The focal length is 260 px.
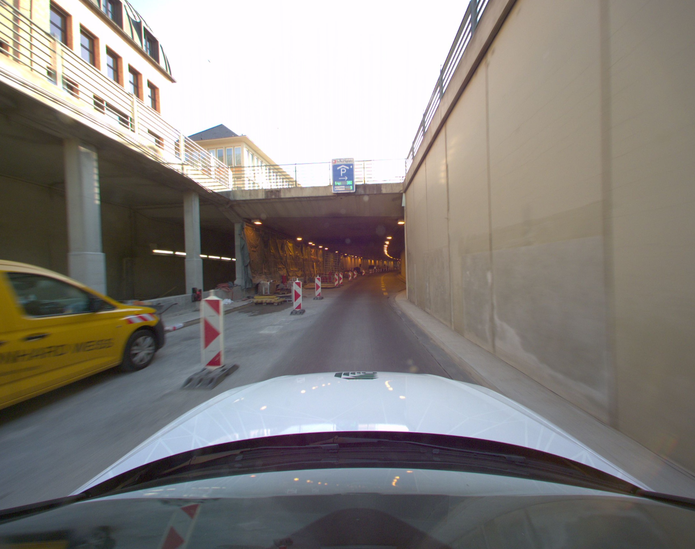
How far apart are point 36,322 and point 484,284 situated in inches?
240

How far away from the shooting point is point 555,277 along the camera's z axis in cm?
290

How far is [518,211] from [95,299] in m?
5.94

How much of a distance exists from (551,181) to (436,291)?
4821mm

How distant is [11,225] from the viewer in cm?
858

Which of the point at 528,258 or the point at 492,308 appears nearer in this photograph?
the point at 528,258

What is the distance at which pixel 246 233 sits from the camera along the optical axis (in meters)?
15.0

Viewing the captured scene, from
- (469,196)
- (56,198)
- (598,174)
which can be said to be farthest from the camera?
(56,198)

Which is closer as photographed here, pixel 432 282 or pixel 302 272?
pixel 432 282

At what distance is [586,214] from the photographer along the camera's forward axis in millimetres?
2485

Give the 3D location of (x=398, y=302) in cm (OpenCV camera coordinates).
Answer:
(205, 129, 1154)

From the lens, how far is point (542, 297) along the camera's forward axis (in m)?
3.12

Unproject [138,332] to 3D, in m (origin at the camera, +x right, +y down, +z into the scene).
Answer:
(-3.50, 0.97, 4.26)

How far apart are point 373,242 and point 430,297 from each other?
69.6 feet

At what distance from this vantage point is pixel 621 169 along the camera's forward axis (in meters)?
2.13

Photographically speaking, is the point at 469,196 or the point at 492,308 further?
the point at 469,196

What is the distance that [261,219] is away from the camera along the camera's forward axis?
49.2ft

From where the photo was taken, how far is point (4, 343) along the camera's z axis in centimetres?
264

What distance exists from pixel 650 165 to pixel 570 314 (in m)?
1.45

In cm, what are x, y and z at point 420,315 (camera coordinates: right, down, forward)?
(218, 133, 828)

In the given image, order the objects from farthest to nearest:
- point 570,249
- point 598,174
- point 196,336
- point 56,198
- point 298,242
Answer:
1. point 298,242
2. point 56,198
3. point 196,336
4. point 570,249
5. point 598,174

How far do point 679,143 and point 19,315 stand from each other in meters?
5.99

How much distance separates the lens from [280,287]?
63.7 ft
